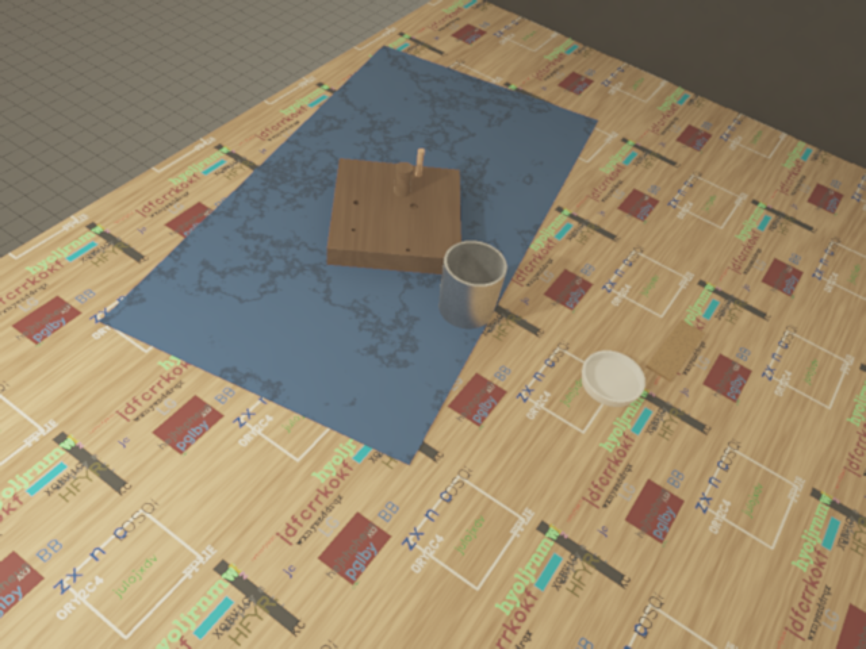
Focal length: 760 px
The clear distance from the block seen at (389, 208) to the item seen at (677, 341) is 0.217 m.
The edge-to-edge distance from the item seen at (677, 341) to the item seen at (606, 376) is 0.015 m.
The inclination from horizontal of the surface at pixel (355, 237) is 1°.
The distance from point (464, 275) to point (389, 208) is 0.121 m.
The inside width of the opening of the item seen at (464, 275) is 0.058 m.
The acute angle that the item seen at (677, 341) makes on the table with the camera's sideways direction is 52°.
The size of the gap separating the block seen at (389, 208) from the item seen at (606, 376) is 0.166 m.
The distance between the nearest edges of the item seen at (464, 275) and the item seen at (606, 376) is 0.105 m.
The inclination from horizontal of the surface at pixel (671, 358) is 0°.
